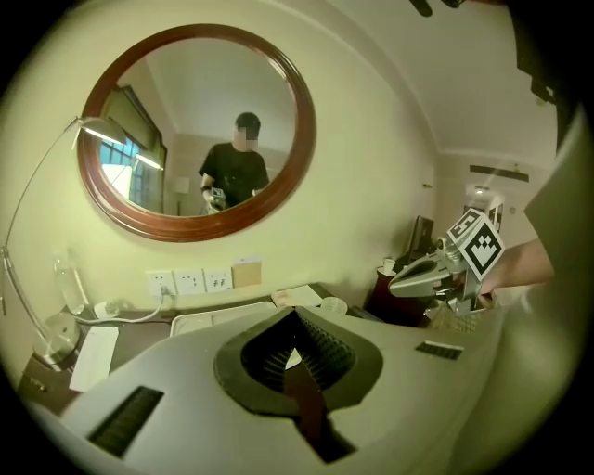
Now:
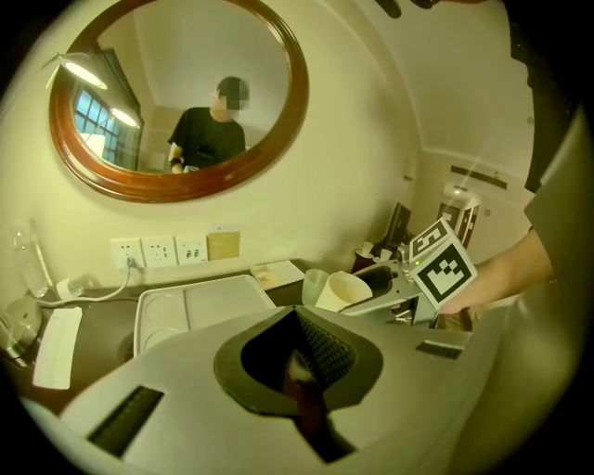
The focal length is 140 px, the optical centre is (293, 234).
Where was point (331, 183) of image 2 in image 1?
[347, 207]
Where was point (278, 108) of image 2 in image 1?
[289, 143]
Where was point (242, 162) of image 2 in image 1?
[260, 201]
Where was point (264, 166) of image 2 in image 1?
[280, 202]
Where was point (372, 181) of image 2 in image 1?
[389, 197]
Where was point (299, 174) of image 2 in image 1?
[314, 204]
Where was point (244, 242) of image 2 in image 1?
[265, 271]
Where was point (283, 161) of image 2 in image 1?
[298, 194]
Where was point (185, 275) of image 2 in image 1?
[212, 301]
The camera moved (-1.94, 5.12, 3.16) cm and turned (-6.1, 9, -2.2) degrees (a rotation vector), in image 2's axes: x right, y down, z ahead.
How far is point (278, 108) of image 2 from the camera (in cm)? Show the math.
Match in image 1: (289, 143)
Lens distortion: too large to triangulate
Estimated depth ≈ 36.5 cm
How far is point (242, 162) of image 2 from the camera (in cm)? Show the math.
Match in image 1: (260, 201)
Lens distortion: too large to triangulate
Estimated depth ≈ 36.1 cm
